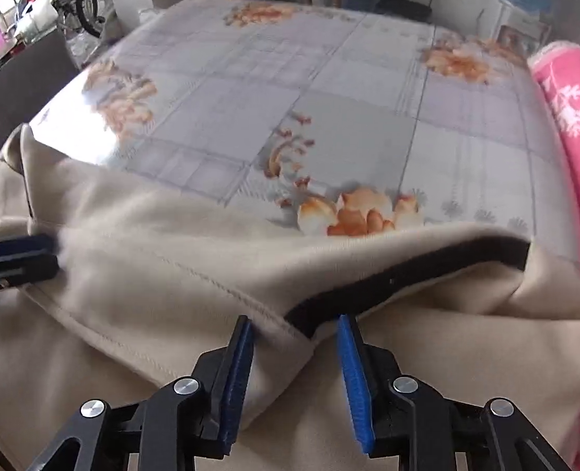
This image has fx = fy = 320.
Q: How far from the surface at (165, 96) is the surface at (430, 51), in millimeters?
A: Around 292 mm, point to point.
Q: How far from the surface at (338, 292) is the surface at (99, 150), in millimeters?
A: Around 243 mm, point to point.
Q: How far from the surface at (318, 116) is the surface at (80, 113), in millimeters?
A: Around 255 mm, point to point.
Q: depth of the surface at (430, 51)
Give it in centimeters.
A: Estimated at 30.1 cm.
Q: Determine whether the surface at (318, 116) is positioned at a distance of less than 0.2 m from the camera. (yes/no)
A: No.
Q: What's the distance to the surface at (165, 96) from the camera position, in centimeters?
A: Close to 27.1 cm.
